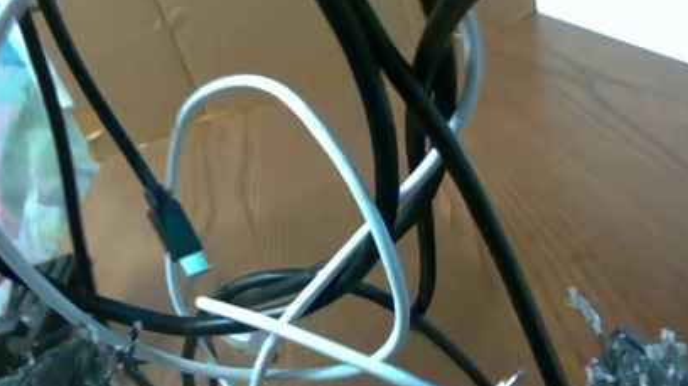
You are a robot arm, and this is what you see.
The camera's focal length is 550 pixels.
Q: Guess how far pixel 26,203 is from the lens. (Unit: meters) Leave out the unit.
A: 0.960
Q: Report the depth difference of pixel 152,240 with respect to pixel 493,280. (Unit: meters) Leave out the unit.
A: 0.213
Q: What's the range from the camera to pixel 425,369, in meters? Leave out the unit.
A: 0.370
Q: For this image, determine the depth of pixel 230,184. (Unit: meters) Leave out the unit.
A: 0.705
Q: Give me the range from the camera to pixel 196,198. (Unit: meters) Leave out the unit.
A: 0.699
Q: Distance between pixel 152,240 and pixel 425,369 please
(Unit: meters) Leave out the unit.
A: 0.390
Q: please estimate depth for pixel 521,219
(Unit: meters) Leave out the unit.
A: 0.476
